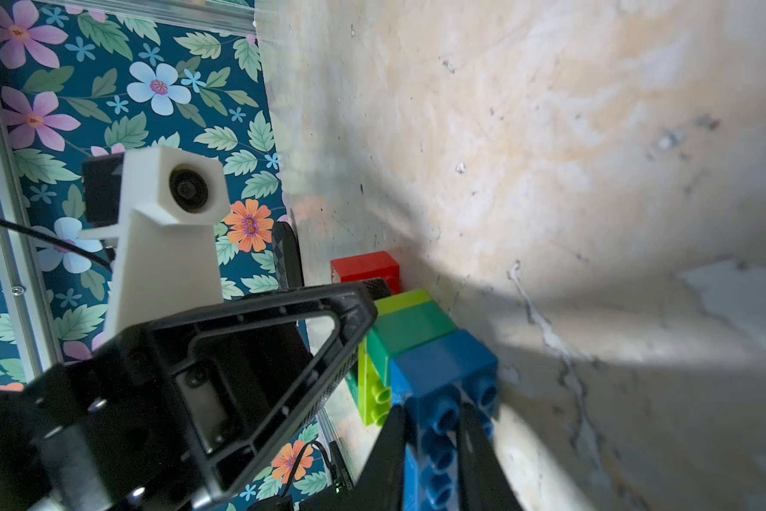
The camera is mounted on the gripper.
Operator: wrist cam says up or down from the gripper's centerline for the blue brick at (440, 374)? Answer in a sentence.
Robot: It's up.
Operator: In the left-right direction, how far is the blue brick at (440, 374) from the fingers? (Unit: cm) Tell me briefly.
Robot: 0.5 centimeters right or so.
